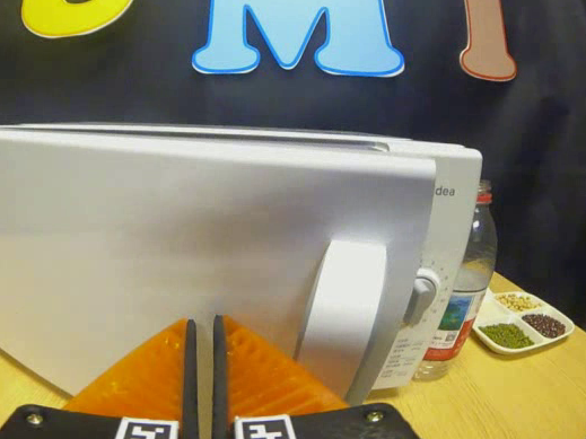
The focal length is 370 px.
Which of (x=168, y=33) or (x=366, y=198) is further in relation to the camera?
(x=168, y=33)

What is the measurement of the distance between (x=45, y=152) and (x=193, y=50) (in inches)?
18.41

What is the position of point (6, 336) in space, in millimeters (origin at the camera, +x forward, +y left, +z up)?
(229, 229, -126)

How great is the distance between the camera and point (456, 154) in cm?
22.2

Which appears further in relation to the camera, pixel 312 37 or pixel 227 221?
pixel 312 37

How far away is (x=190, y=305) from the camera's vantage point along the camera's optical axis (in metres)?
0.154

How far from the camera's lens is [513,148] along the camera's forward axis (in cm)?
61.5

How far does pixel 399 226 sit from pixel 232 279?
69 millimetres

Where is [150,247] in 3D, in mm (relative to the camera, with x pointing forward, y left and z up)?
(150, 60, -15)

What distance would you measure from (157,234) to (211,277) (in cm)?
3.1

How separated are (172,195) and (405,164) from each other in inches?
3.57

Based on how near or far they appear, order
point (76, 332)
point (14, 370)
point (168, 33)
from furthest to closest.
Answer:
point (168, 33) > point (14, 370) > point (76, 332)

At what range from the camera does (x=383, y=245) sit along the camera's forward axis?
0.448ft

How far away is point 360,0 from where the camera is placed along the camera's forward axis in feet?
1.668

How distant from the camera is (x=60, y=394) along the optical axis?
240mm

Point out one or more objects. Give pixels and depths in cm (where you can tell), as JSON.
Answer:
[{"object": "vertical white handle", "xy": [343, 307]}, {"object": "knob", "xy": [428, 284], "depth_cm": 24.6}, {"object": "white microwave", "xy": [434, 205]}, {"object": "plastic bottle", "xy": [474, 268], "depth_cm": 28.9}]

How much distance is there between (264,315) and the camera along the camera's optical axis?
0.489ft

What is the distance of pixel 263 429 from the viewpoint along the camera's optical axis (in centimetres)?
7.2
